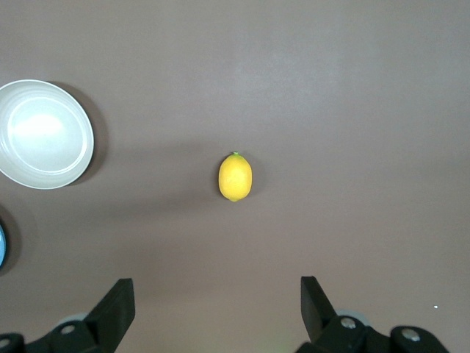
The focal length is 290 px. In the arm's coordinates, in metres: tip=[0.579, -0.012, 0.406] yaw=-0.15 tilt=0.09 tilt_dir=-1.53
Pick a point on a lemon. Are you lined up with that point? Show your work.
Lemon: at (236, 169)
Where the gripper would land: (225, 169)
Gap right in the picture ≈ 0.020 m
Gap up in the picture ≈ 0.001 m
Picture right, in the arm's axes = (cos(yaw), sin(yaw)) = (cos(-0.15), sin(-0.15)) = (0.989, -0.149)
Picture up, in the arm's axes = (-sin(yaw), cos(yaw)) = (0.149, 0.989)
Move = gap right × picture right + gap up × picture up = 0.020 × (0.989, -0.149) + 0.001 × (0.149, 0.989) = (0.020, -0.002) m
Goal = tip + move = (0.579, -0.012) + (0.020, -0.002) = (0.599, -0.014) m
Distance to move = √(0.020² + (-0.002)²) = 0.02010 m
Lined up (within 0.02 m)? 0.02010 ≥ 0.02, so no
